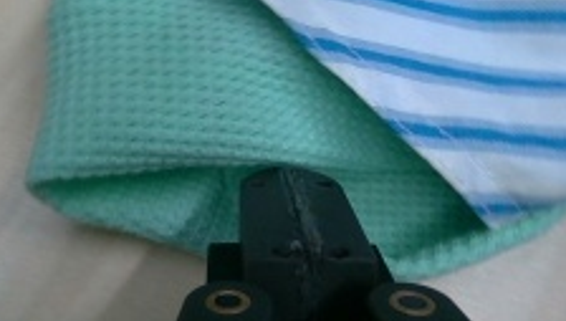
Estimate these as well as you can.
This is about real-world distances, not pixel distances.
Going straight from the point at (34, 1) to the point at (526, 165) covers 11 centimetres.
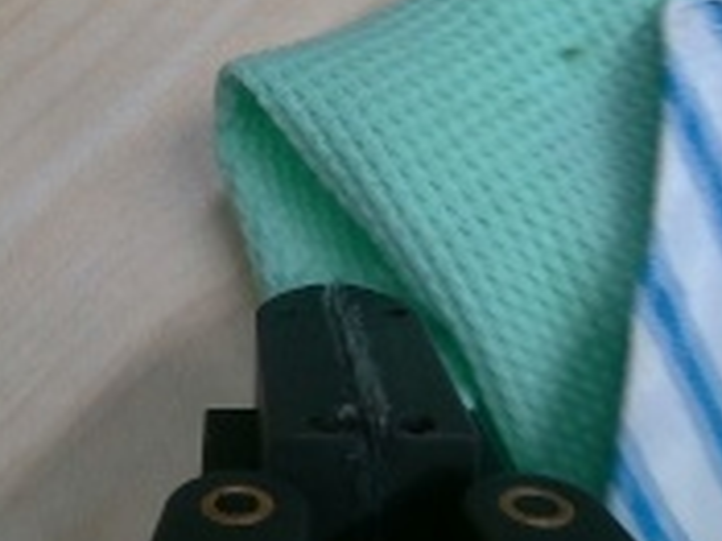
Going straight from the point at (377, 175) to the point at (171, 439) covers 4 centimetres.
